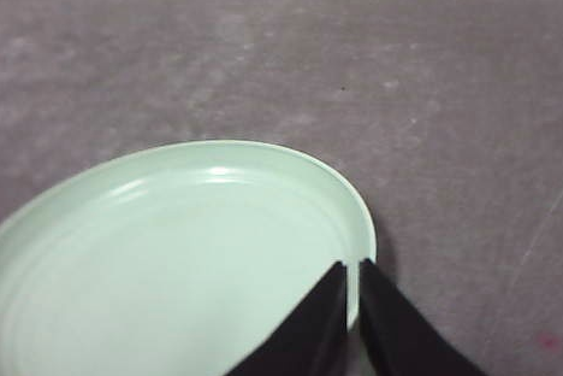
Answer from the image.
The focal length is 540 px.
| lateral correction for the green plate @ (141,276) | Left |
| gripper advance to level with the green plate @ (141,276) | 14.0 cm |
